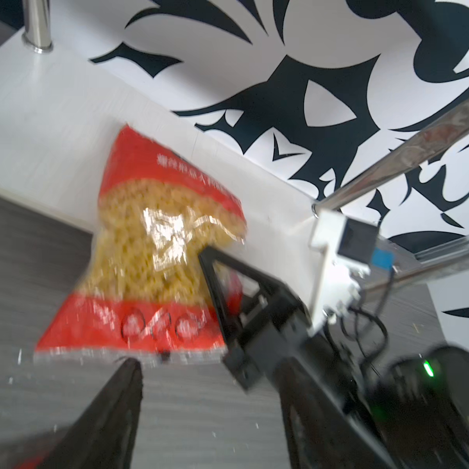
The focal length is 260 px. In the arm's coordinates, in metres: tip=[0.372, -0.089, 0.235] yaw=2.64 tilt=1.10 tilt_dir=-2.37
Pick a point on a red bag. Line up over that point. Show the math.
Red bag: pixel (138, 308)
Going straight down, the gripper lands at: (94, 389)
Error right in the picture ~ 0.006 m
Error up in the picture ~ 0.051 m
Picture right, in the arm's axes = (cos(yaw), sin(yaw)) = (cos(2.64), sin(2.64)) = (-0.877, 0.481)
Picture up, in the arm's axes = (-sin(yaw), cos(yaw)) = (-0.481, -0.877)
Move = error right * picture right + error up * picture up = 0.006 * (-0.877, 0.481) + 0.051 * (-0.481, -0.877) = (-0.030, -0.042) m
Target = tip + move = (0.372, -0.089) + (-0.030, -0.042) = (0.342, -0.131) m
Length of the move = sqrt((-0.030)**2 + (-0.042)**2) = 0.052 m
Lined up before moving (within 0.02 m)? 0.052 >= 0.02, so no
